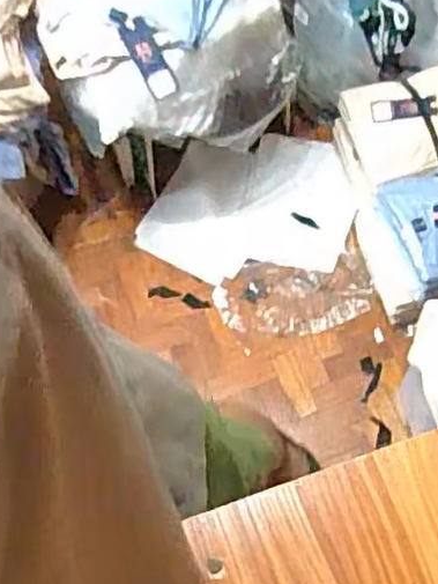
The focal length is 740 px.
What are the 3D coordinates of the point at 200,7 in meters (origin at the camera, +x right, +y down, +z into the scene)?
(-0.027, -0.447, 1.220)

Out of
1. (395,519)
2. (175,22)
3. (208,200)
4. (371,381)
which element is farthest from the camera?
(208,200)

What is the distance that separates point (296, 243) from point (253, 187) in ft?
0.502

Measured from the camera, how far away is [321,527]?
1.548 feet

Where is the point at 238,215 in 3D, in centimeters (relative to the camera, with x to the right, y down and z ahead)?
(4.2, -15.2, 151.1)

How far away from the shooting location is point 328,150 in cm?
157.0

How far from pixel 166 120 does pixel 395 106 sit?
446 mm

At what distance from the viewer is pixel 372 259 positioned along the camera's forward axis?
1419 mm

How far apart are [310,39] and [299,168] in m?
0.253

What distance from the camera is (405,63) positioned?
148.5cm

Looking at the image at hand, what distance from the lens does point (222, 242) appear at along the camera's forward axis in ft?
4.882

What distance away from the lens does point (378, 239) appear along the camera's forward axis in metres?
1.427

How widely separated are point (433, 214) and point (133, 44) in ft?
1.862

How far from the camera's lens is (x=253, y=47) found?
4.087 ft

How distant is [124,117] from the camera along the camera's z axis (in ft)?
3.990

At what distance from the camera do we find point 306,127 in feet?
5.417

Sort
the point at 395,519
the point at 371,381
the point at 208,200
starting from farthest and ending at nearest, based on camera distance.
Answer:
the point at 208,200, the point at 371,381, the point at 395,519

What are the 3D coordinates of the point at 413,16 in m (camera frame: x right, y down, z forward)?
(0.377, -0.527, 1.457)

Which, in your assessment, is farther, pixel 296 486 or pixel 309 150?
pixel 309 150

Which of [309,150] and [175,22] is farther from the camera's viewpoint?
[309,150]

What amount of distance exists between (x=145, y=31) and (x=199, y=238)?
0.436 meters

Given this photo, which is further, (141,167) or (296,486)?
(141,167)

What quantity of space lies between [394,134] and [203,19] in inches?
16.12
